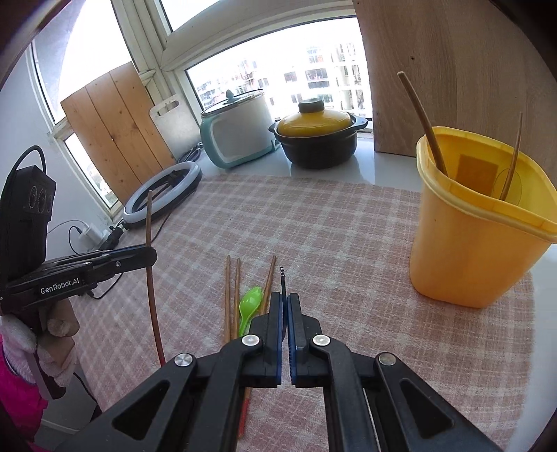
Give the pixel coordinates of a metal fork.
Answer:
(283, 278)

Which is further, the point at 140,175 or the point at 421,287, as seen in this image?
the point at 140,175

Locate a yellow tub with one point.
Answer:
(470, 243)

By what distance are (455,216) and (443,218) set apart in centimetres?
1.1

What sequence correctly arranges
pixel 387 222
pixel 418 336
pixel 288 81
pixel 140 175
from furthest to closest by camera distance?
pixel 140 175
pixel 288 81
pixel 387 222
pixel 418 336

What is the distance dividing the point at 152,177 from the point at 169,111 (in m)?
0.244

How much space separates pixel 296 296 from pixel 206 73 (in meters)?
0.770

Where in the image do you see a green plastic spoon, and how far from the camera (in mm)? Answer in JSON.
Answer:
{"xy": [250, 303], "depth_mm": 234}

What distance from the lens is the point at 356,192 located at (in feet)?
1.037

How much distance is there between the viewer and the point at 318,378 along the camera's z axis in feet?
0.212

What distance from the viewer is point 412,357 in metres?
0.151

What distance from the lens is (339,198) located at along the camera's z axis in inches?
12.50

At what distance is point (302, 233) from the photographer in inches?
11.46

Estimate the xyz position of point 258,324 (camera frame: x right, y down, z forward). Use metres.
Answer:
(-0.010, 0.039, 0.095)

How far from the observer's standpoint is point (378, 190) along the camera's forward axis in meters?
0.306

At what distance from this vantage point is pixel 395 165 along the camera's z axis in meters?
0.343

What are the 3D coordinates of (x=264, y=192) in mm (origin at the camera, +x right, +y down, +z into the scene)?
(-30, -88, 380)

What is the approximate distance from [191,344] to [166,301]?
0.088 meters

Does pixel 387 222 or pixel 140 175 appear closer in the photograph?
pixel 387 222

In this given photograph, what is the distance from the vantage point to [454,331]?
148 mm
